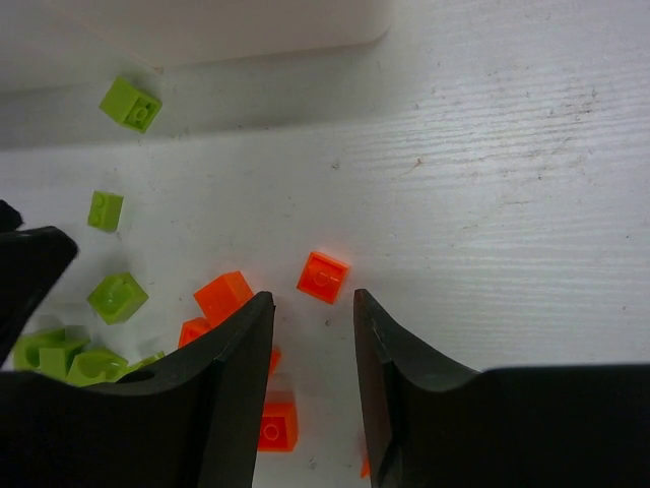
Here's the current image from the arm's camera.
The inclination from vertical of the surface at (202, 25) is 6°.
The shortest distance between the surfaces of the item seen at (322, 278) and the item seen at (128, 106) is 0.092 m.
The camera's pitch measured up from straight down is 12°.
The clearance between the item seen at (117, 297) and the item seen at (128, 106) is 0.062 m.
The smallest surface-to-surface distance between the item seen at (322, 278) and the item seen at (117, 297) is 0.071 m.
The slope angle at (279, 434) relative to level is 4°.
